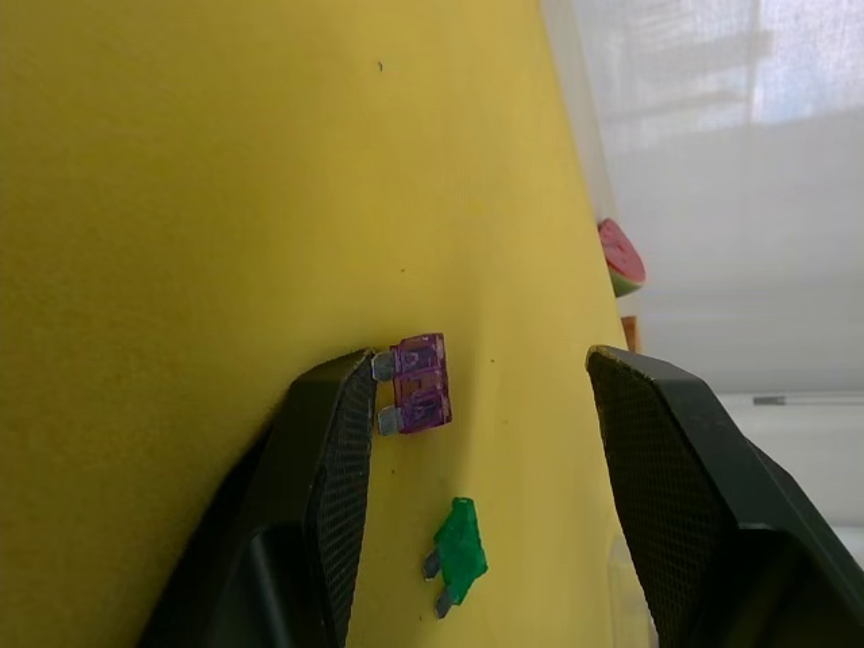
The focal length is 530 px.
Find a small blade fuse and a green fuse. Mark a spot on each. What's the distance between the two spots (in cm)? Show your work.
Small blade fuse: pixel (420, 382), depth ~ 9.9 cm
Green fuse: pixel (459, 554), depth ~ 11.2 cm
Gap in the image plane ~ 3.9 cm
Depth gap = 11.2 - 9.9 = 1.3 cm
Total distance = sqrt(gap in the image plane**2 + depth gap**2) = sqrt(3.9**2 + 1.3**2) = 4.1 cm
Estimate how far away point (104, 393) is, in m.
0.061
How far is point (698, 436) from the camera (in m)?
0.063
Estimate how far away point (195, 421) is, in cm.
6.5
